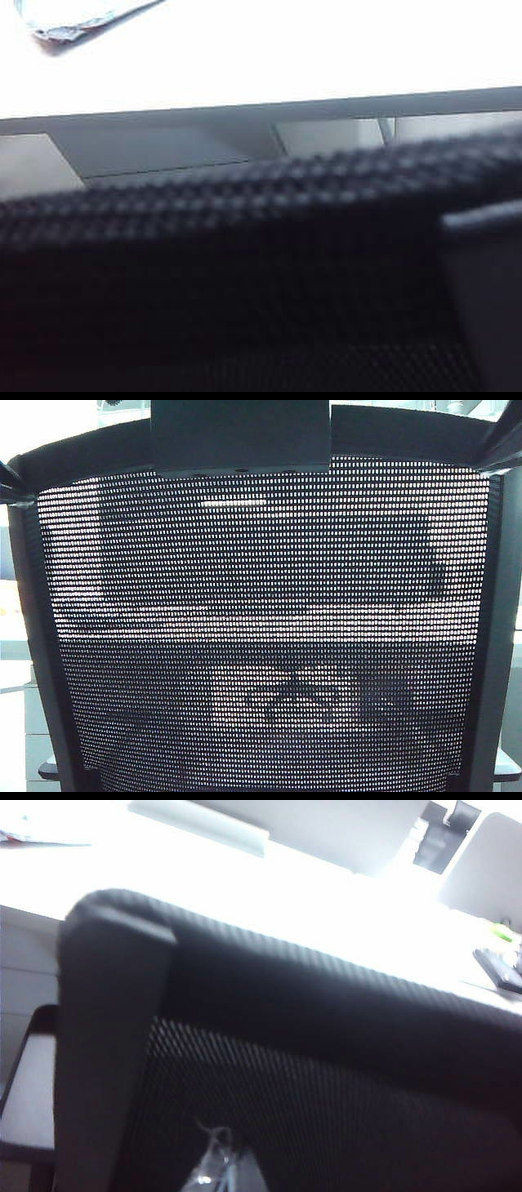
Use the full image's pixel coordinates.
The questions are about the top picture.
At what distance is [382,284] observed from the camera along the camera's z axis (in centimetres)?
9.2

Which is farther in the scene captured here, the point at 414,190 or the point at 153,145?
the point at 153,145

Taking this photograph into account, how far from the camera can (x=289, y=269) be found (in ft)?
0.309

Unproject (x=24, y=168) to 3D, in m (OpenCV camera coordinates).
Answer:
(-0.929, -0.107, 2.636)

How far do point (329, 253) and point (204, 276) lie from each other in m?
0.020

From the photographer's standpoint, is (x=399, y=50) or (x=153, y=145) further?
(x=153, y=145)

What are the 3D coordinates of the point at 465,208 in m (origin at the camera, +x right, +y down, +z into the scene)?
(0.028, 0.002, 0.084)

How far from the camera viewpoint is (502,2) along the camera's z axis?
0.573 meters

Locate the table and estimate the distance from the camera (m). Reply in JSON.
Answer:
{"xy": [436, 14], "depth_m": 0.599}

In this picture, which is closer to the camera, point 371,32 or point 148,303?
point 148,303

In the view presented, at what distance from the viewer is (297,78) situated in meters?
0.604

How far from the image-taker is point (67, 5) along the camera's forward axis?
2.967 feet

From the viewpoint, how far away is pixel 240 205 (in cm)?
9.3

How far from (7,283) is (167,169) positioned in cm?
105.8

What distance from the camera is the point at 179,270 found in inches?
3.86

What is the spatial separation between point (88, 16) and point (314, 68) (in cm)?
40.7

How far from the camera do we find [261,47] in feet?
2.239

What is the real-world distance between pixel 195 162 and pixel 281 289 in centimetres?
103.6
